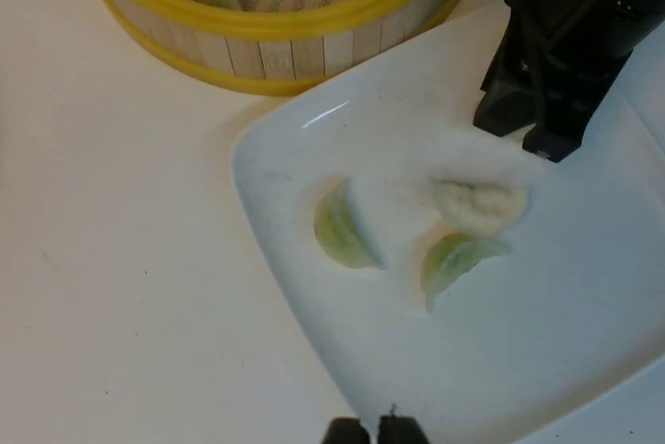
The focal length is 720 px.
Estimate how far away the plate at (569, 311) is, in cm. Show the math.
True size: about 23.8 cm
Opposite edges: (381, 55), (581, 406)
Apparent size = sqrt((581 - 381)^2 + (406 - 55)^2) = 404 px
Depth = focal length * true size / apparent size = 720 * 23.8 / 404 = 42.4 cm
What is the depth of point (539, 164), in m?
0.443
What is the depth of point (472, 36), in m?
0.451
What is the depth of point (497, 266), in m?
0.424
